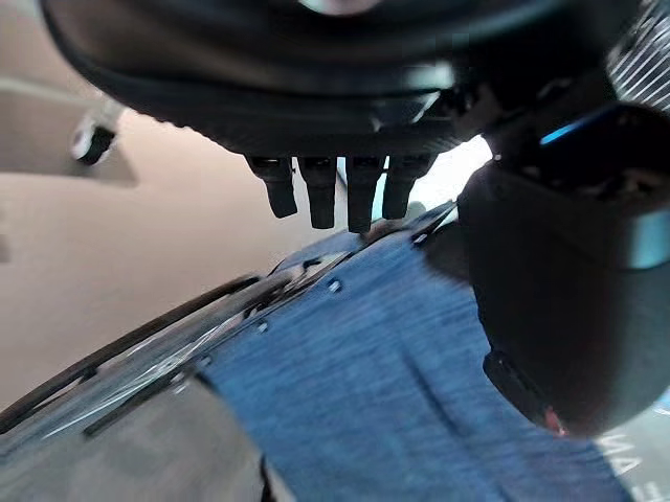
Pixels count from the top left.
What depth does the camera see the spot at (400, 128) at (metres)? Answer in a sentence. In camera coordinates, the spot at (400, 128) has a depth of 0.066m.
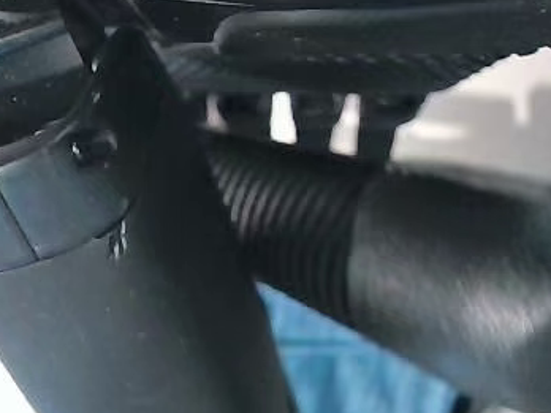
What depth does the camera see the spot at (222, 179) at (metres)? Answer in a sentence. In camera coordinates, the spot at (222, 179) has a depth of 0.093m.
